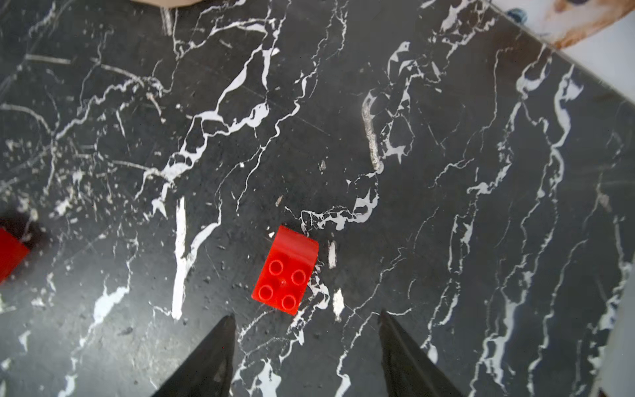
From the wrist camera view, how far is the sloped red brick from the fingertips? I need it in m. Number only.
0.055

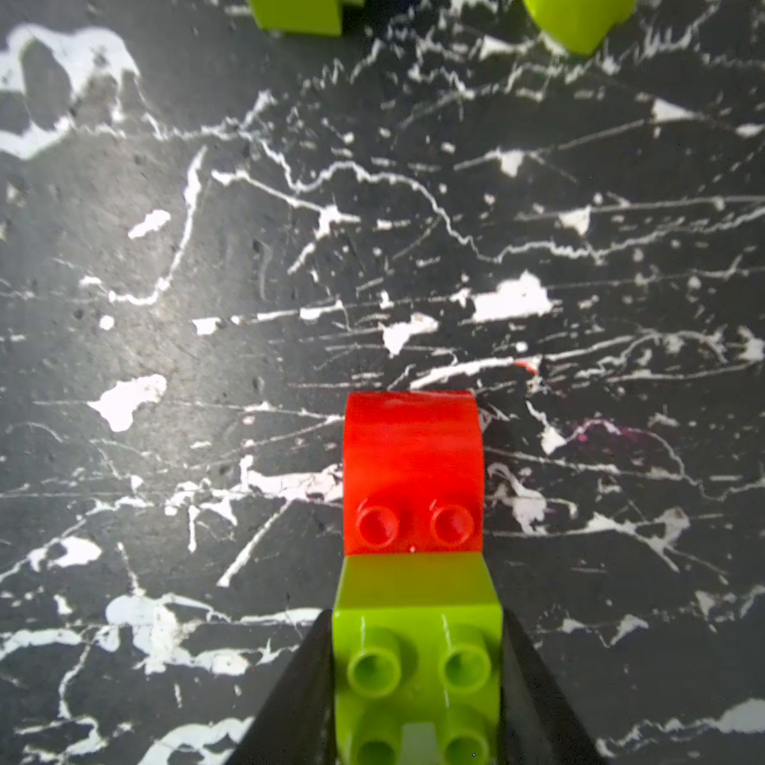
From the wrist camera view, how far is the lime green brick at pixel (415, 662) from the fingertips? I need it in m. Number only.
0.017

